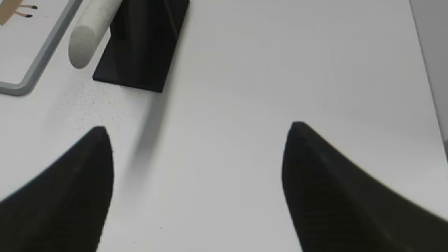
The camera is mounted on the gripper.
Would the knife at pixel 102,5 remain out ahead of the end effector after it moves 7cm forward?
yes

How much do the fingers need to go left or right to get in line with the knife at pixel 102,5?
left 2.7in

